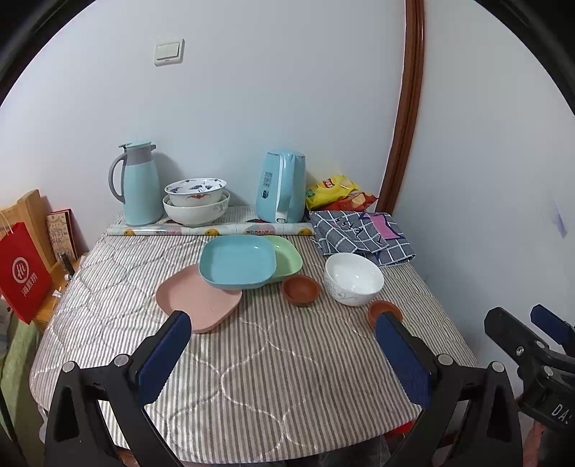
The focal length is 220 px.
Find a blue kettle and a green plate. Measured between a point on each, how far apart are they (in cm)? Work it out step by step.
Blue kettle: pixel (282, 187), depth ≈ 51.2 cm
Green plate: pixel (288, 255), depth ≈ 51.0 cm
Difference in the image plane ≈ 16.2 cm
Depth difference = 51.2 − 51.0 = 0.2 cm
Distance = √(difference in the image plane² + depth difference²) = √(16.2² + 0.2²) = 16.2 cm
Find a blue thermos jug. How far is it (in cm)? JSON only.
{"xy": [138, 183], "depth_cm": 48.9}
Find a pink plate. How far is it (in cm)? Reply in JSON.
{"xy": [198, 300], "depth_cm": 37.4}
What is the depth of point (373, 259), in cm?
53.8
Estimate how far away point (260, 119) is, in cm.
58.5
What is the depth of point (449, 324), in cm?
38.2
